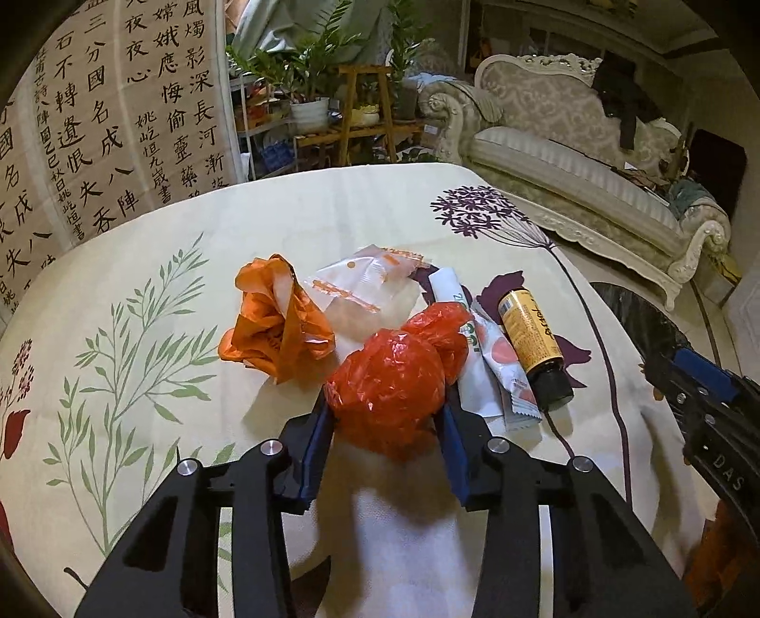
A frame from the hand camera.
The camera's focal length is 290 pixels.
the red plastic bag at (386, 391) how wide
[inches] 1.4 in.
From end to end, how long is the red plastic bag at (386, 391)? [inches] 2.4 in.
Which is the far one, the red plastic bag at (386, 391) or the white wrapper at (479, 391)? The white wrapper.
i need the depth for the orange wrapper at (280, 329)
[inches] 4.4 in.
